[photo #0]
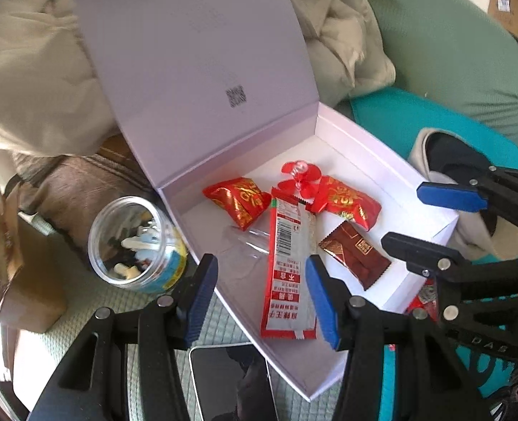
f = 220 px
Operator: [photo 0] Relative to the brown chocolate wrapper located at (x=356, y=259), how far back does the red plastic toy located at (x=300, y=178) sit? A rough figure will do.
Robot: 4 centimeters
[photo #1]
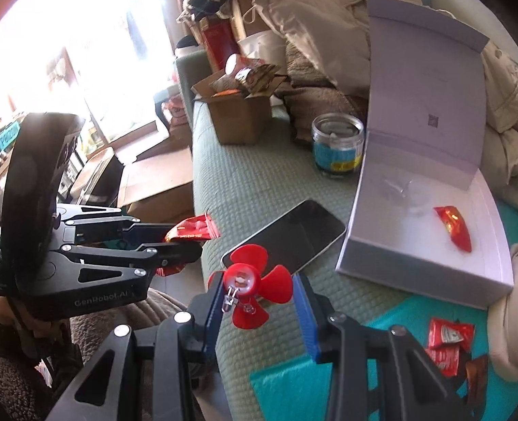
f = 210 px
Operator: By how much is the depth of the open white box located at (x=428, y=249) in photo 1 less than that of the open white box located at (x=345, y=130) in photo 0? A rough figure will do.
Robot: 5 centimeters
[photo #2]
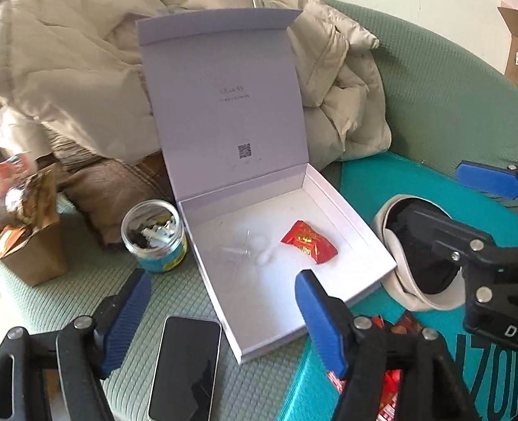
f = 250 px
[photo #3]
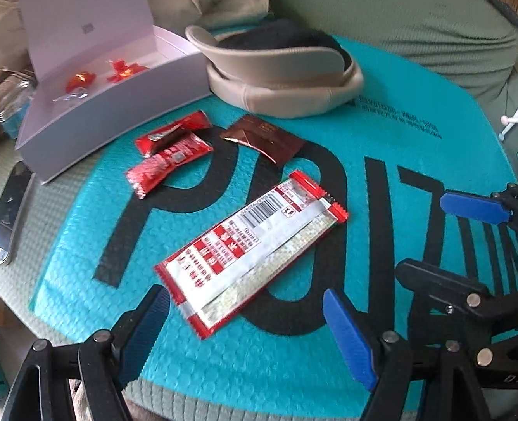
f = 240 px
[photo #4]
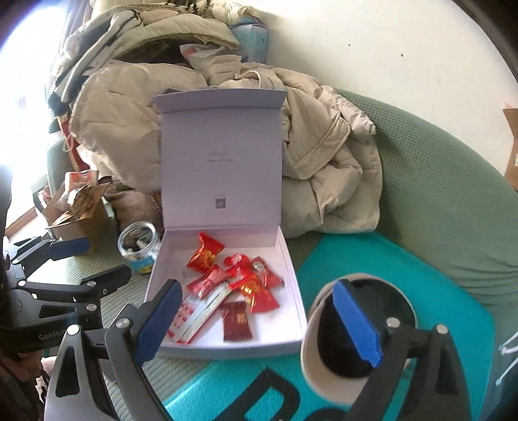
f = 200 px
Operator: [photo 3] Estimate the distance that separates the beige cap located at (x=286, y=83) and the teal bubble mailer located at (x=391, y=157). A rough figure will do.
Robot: 13 centimeters
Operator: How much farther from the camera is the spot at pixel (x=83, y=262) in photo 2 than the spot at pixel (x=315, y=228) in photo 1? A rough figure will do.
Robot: 7 centimeters
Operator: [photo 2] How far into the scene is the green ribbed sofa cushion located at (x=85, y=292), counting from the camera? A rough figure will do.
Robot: 28 centimeters
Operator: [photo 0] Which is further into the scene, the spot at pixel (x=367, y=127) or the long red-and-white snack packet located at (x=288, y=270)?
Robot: The spot at pixel (x=367, y=127)
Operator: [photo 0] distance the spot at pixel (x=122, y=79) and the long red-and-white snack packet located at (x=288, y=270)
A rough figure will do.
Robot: 22 centimeters
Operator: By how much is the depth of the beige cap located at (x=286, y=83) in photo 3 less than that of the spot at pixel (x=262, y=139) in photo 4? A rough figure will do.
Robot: 14 centimeters
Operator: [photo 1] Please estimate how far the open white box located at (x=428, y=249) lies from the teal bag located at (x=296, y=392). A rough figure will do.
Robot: 22 centimeters
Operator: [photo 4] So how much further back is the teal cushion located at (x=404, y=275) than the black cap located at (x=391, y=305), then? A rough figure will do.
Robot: 12 centimeters
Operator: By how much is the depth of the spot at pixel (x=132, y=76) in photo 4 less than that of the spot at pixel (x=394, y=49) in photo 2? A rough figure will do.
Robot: 13 centimeters
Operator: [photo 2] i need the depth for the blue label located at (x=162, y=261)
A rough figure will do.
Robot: 29 centimeters
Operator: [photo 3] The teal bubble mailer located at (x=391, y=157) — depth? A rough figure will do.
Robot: 22 centimeters
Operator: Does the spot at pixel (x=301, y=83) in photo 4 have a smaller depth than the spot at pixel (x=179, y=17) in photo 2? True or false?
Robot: False
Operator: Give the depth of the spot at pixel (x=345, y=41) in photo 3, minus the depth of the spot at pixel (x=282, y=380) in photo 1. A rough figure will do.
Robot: 27 centimeters
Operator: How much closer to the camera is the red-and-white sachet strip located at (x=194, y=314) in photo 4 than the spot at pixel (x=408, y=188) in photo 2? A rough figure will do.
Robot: 20 centimeters
